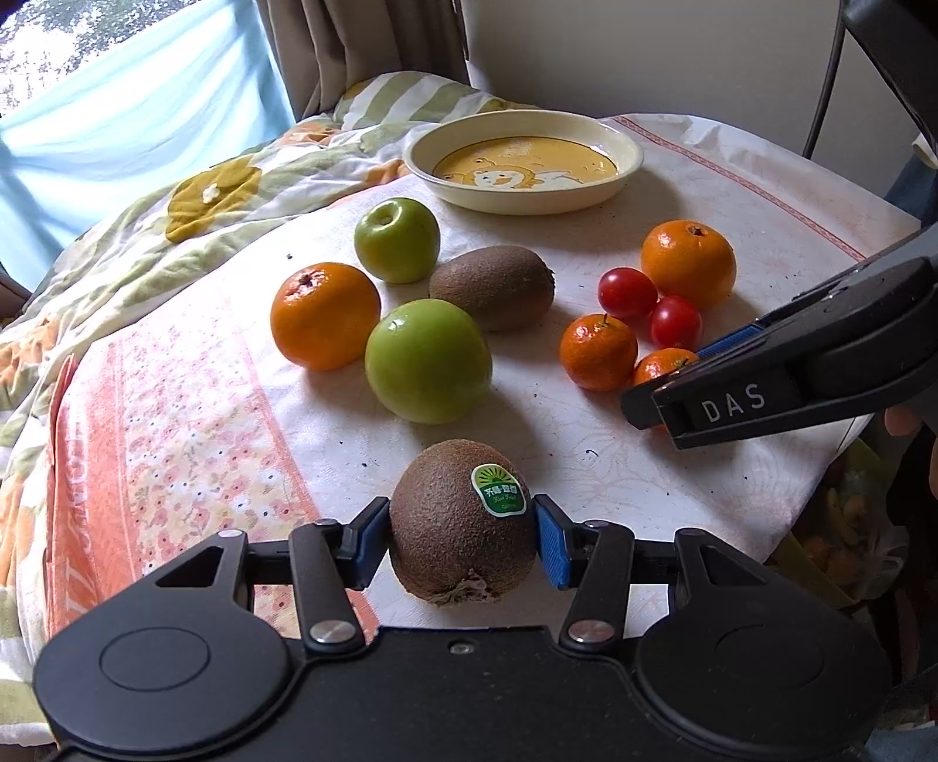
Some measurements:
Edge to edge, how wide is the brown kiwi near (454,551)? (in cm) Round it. 4 cm.
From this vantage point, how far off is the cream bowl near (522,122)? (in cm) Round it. 37 cm.
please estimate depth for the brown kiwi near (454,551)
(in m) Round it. 0.12 m.
